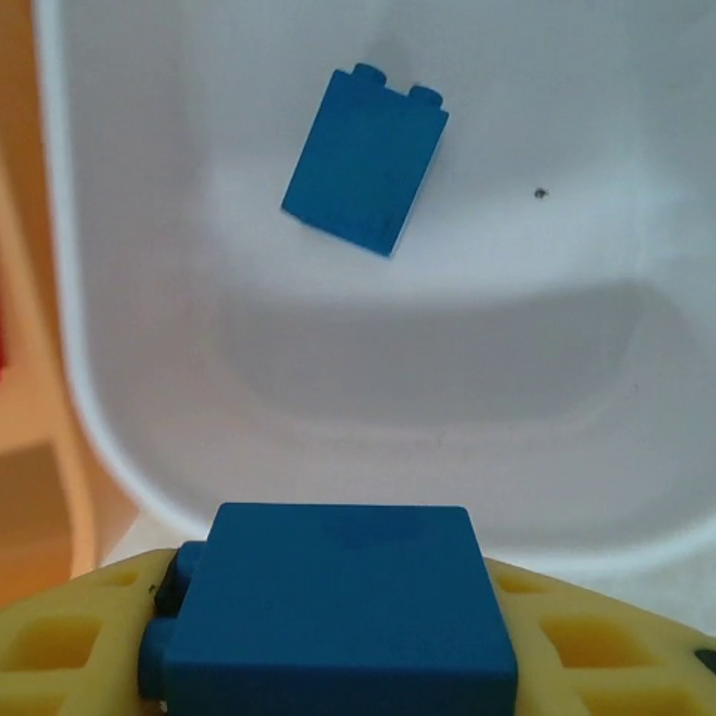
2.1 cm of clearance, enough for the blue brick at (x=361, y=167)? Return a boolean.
false
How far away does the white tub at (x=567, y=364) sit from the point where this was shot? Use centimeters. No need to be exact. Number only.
18
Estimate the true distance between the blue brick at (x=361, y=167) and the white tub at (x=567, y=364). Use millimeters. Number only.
88
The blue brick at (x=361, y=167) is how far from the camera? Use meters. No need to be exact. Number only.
0.15
